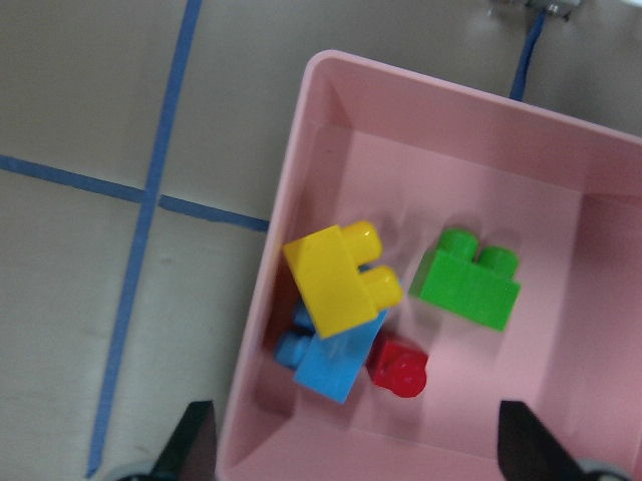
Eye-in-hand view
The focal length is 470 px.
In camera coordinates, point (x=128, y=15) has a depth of 34.0 cm.
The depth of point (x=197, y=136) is 34.4 cm.
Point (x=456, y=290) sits 31.6 cm from the camera.
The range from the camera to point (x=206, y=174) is 34.4 cm.
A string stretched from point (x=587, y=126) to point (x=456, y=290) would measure 12.6 cm.
